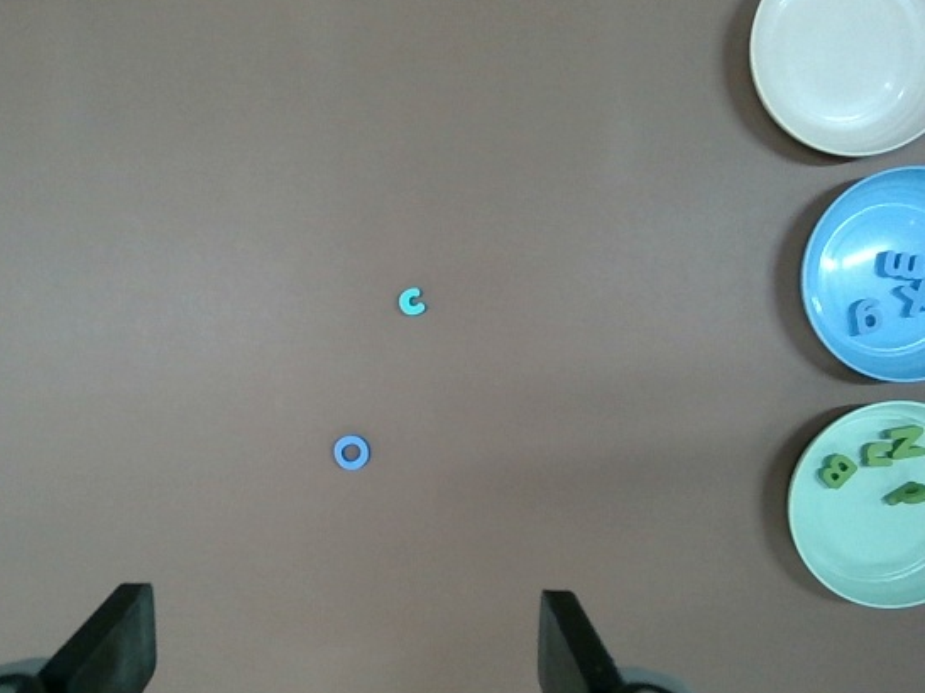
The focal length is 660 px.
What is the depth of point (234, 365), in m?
0.626
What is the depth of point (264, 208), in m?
0.618
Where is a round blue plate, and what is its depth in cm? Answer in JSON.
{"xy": [827, 323], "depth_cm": 61.9}
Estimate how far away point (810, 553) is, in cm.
62.0
